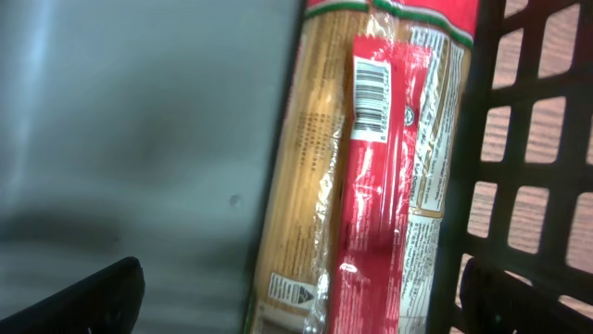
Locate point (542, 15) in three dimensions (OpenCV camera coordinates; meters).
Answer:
(0.103, -0.064, 0.125)

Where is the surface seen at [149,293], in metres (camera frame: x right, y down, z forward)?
(-0.076, 0.064, 0.153)

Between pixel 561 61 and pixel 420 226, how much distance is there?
8.4cm

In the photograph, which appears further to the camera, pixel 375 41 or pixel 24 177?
pixel 24 177

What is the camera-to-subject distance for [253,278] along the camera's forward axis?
0.149m

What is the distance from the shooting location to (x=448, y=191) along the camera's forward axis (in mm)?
150

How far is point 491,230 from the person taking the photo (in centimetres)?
13.3

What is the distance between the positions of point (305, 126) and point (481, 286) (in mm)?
84

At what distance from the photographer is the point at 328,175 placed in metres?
0.124

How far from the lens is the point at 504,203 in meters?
0.130

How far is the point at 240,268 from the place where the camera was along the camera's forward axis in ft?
0.518

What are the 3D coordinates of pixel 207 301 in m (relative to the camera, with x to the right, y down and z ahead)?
(-0.047, 0.069, 0.156)

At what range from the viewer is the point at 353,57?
4.60 inches

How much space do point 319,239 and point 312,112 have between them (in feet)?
0.175

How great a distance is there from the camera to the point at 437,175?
0.133m

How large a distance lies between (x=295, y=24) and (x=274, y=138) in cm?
5.9

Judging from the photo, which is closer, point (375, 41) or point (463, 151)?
point (375, 41)

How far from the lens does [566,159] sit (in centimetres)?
10.9

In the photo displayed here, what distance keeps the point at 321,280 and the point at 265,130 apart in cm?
7.8

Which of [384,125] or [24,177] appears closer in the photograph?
[384,125]

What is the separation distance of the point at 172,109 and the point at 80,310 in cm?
10.4
